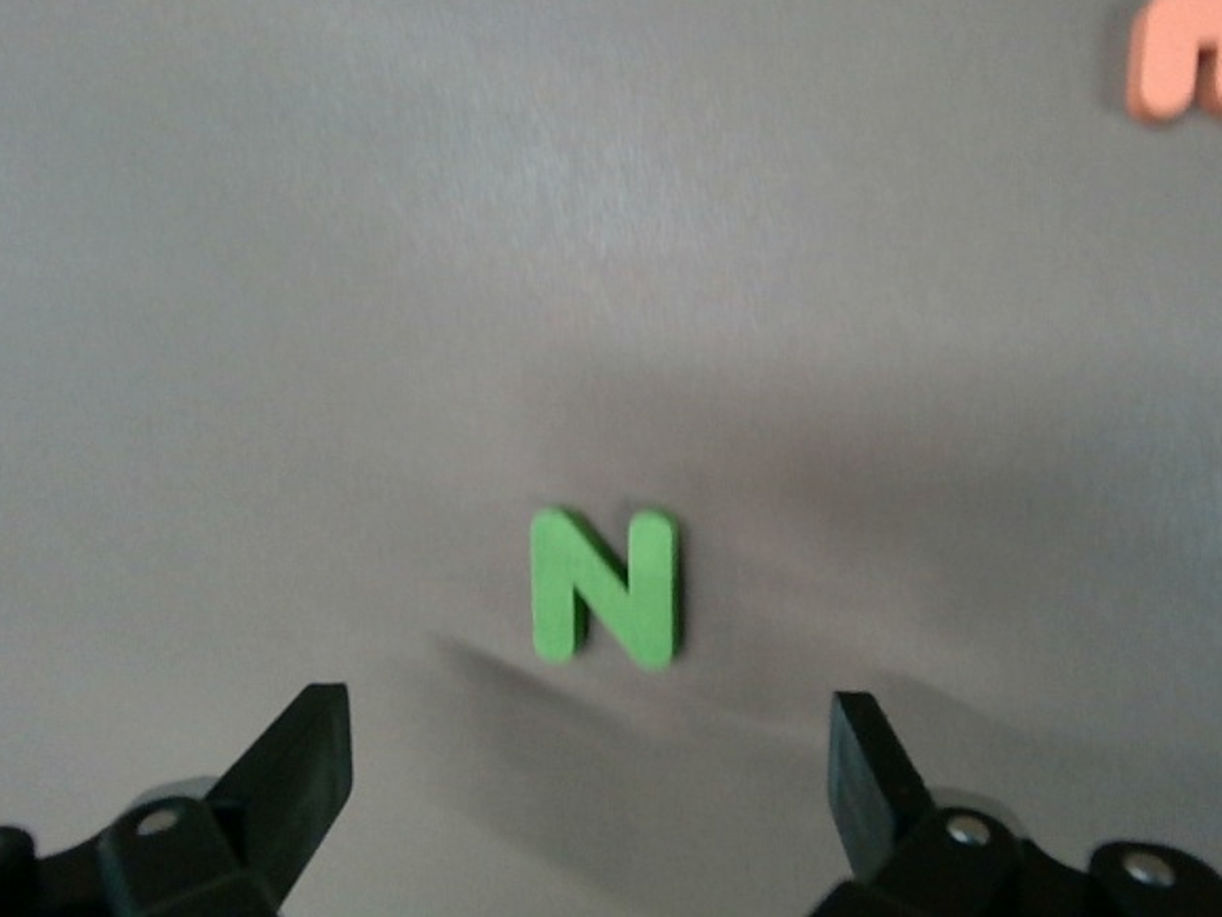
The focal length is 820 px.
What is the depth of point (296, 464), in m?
0.184
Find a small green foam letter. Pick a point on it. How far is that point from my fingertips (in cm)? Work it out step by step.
Where the fingertips would meet: at (591, 728), depth ≈ 16.4 cm
Small green foam letter: at (578, 574), depth ≈ 16.5 cm
Forward = object depth - fingertip depth = 16.5 - 16.4 = 0.1 cm
Right of the fingertips ≈ -0.3 cm
Down from the fingertips ≈ -3.1 cm
Total distance = sqrt(forward^2 + right^2 + down^2) = sqrt(0.1^2 + (-0.3)^2 + (-3.1)^2) = 3.1 cm
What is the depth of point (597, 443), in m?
0.169
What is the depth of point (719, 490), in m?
0.165
